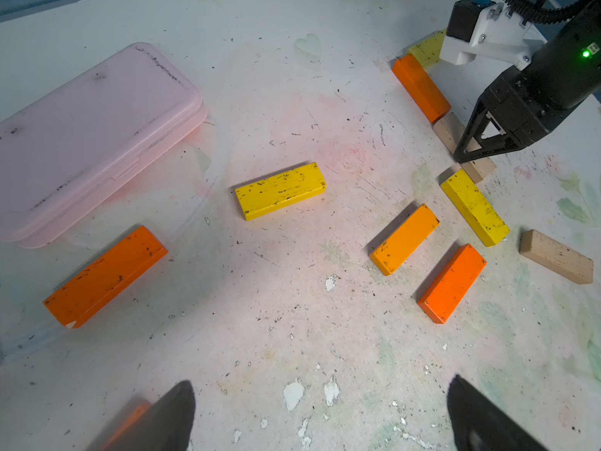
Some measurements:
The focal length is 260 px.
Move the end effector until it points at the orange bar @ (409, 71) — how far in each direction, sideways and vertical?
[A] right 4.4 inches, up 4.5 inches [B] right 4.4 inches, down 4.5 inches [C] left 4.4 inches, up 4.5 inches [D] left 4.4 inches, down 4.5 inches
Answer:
A
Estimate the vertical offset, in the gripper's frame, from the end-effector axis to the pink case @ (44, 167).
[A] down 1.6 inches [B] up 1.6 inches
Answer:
B
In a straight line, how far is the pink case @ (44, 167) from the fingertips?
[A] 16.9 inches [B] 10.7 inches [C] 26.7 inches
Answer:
B
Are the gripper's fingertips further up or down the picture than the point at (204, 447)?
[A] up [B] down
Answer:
A
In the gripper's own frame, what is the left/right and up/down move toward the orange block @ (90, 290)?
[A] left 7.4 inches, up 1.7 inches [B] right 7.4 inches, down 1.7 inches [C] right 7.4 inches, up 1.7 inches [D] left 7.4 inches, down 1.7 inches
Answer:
D
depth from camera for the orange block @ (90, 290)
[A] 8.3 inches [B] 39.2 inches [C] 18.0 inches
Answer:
A
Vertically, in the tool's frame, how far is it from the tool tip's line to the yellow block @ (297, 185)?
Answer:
up 0.5 inches
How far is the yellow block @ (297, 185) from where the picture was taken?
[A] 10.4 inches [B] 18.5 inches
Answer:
A
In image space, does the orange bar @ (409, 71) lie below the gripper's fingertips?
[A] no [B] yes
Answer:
A
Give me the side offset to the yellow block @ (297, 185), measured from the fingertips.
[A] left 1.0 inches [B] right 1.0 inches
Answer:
A
